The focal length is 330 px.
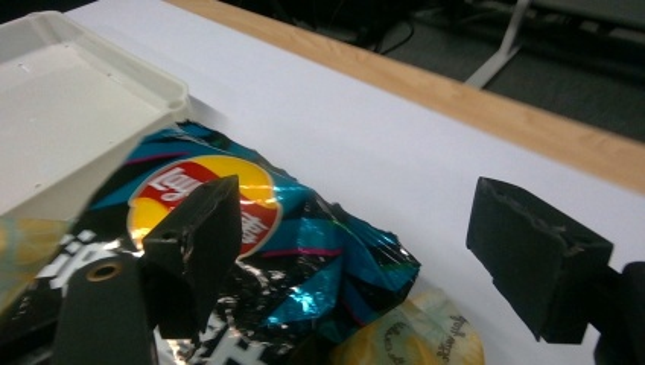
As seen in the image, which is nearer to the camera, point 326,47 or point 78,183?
point 78,183

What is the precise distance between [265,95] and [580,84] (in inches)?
59.52

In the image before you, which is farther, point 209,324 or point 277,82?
point 277,82

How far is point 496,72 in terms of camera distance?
4.503 feet

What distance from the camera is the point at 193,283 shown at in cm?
6.8

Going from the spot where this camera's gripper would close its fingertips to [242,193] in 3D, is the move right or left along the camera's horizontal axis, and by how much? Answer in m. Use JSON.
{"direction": "left", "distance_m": 0.041}

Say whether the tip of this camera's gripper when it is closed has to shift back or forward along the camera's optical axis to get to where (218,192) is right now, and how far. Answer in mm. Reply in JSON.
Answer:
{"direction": "back", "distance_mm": 26}

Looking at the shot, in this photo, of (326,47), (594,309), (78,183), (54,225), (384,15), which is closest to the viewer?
(594,309)

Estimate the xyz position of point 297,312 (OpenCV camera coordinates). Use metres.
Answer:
(-0.009, 0.051, 0.128)

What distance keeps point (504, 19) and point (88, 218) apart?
2049 mm

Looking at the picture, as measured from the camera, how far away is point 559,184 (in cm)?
24.7

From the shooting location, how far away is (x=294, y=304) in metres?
0.128

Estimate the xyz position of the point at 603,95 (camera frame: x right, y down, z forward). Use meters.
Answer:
(1.092, -0.338, 1.275)

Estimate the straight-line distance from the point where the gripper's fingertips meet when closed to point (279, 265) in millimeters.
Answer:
42

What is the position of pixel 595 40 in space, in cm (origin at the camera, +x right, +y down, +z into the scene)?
(126.8, -65.8, 152.2)

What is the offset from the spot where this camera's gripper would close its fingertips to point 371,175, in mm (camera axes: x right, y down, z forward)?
(31, -12, 151)

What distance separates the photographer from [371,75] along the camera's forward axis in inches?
15.11

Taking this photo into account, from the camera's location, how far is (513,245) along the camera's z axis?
0.259 feet

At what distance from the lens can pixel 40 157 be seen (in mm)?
295

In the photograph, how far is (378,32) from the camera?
1605 mm

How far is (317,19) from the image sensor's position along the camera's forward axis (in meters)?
1.497

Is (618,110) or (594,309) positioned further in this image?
(618,110)

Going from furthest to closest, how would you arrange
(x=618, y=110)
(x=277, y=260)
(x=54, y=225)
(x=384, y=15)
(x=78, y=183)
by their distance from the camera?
(x=384, y=15), (x=618, y=110), (x=78, y=183), (x=54, y=225), (x=277, y=260)

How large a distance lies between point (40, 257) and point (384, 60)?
1.222 ft

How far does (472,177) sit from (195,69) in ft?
1.039

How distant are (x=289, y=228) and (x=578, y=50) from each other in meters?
1.882

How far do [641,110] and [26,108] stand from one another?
172.6 centimetres
